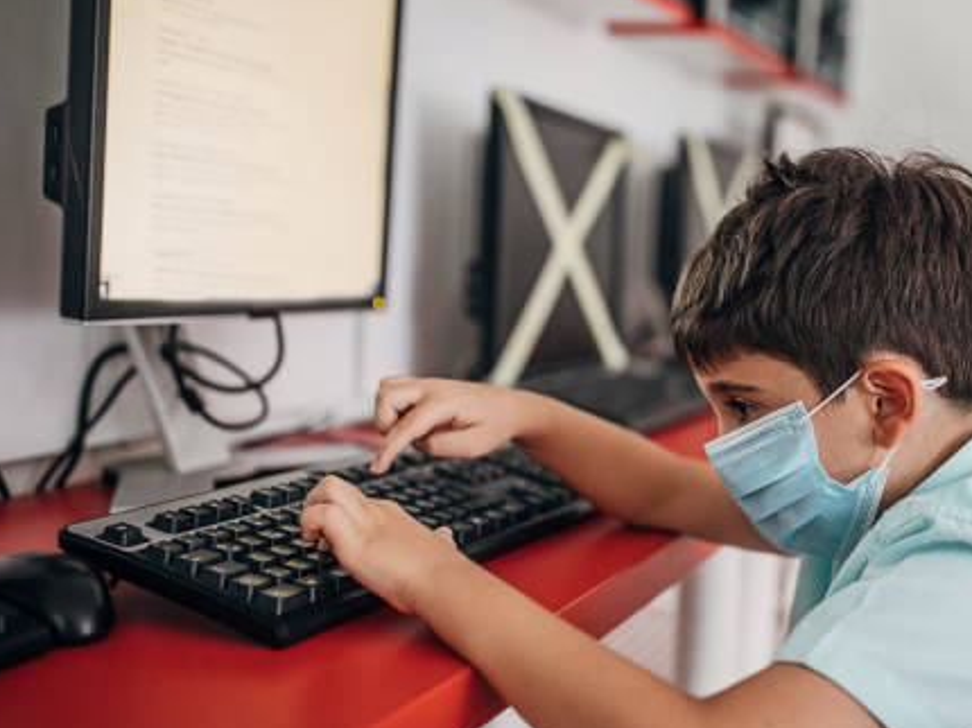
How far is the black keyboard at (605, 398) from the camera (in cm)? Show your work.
Edges: (519, 386), (694, 381)
Actual size ≈ 22.6 cm
Size in the image = sqrt((694 - 519)^2 + (386 - 381)^2) = 175 px
Focal length ≈ 960 px
Depth = focal length * actual size / size in the image = 960 * 22.6 / 175 = 124.0 cm
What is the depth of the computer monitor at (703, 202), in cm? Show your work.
Edges: (758, 147), (658, 292)
Actual size ≈ 32.5 cm
Size in the image = sqrt((758 - 658)^2 + (292 - 147)^2) = 176 px
Depth = focal length * actual size / size in the image = 960 * 32.5 / 176 = 177.3 cm
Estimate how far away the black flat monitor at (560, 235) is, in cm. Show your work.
Edges: (514, 90), (509, 386)
Actual size ≈ 38.4 cm
Size in the image = sqrt((514 - 509)^2 + (386 - 90)^2) = 296 px
Depth = focal length * actual size / size in the image = 960 * 38.4 / 296 = 124.5 cm
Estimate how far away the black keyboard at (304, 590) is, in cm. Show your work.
Edges: (59, 543), (592, 510)
Actual size ≈ 31.3 cm
Size in the image = sqrt((592 - 59)^2 + (543 - 510)^2) = 534 px
Depth = focal length * actual size / size in the image = 960 * 31.3 / 534 = 56.3 cm
